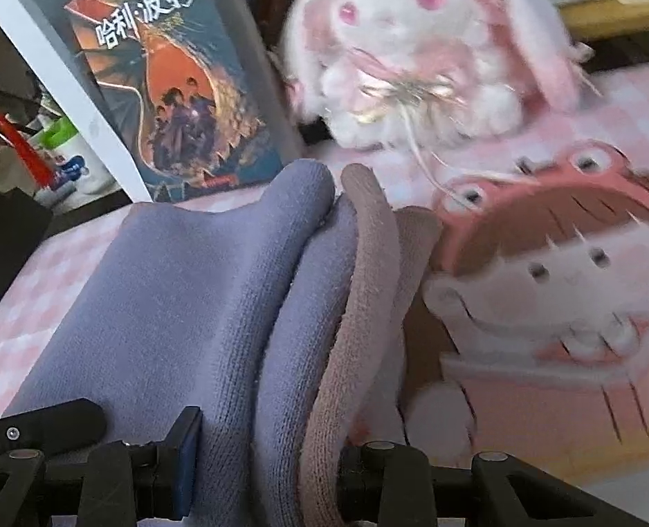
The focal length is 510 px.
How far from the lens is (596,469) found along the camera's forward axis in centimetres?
18.1

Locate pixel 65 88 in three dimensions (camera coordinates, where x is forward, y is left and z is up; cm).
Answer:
(44.9, 25.2, 18.1)

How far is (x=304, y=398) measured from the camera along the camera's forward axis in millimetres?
113

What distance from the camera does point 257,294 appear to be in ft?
0.429

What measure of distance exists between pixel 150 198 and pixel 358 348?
0.462 meters

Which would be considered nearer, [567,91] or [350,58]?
[567,91]

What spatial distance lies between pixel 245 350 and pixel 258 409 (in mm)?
15

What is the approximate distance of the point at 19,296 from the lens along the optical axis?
1.680ft

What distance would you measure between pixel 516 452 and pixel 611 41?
37.8cm

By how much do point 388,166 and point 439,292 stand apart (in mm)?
143

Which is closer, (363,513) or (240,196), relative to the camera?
(363,513)

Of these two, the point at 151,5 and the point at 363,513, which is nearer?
the point at 363,513

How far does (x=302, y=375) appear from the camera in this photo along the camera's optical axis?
11.5 cm

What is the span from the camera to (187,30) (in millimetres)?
380

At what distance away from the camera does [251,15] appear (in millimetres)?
415

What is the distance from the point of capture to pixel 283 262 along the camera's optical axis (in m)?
0.135

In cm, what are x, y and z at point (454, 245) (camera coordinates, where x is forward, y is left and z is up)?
(30.9, -8.0, 1.2)
